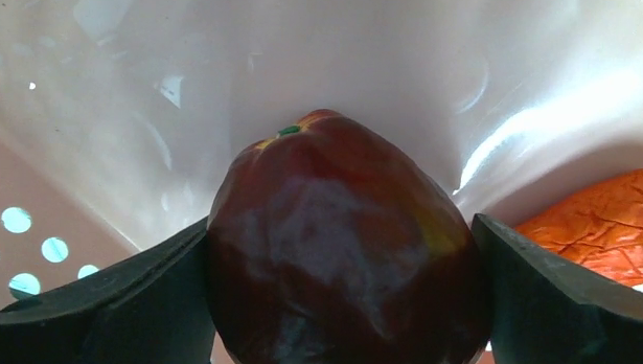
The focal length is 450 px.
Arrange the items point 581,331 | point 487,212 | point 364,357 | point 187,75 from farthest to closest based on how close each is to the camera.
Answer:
point 487,212
point 187,75
point 364,357
point 581,331

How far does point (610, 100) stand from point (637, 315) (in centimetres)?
9.7

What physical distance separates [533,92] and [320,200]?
0.081 metres

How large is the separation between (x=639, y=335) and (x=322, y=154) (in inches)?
2.76

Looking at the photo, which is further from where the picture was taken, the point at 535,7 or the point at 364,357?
the point at 535,7

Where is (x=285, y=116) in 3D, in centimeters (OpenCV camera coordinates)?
(-1.1, -2.1, 14.6)

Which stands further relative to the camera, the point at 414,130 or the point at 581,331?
the point at 414,130

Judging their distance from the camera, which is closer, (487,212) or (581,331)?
(581,331)

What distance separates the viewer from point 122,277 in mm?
93

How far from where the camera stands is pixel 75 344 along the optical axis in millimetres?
70

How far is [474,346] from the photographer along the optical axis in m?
0.113

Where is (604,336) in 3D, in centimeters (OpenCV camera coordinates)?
(4.4, 2.4, 6.7)

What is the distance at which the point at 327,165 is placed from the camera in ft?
0.343

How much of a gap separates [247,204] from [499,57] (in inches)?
3.35

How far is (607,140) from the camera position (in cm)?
14.3

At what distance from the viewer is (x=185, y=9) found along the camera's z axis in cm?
12.9

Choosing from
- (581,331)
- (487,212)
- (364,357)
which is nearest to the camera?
(581,331)

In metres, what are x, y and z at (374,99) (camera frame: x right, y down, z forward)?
(0.017, -0.026, 0.140)

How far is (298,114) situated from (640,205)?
10.7 centimetres

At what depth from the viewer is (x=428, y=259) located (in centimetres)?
10.2

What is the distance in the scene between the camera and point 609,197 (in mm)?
130

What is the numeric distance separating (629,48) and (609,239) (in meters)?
0.058

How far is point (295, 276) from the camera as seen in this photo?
0.101 metres
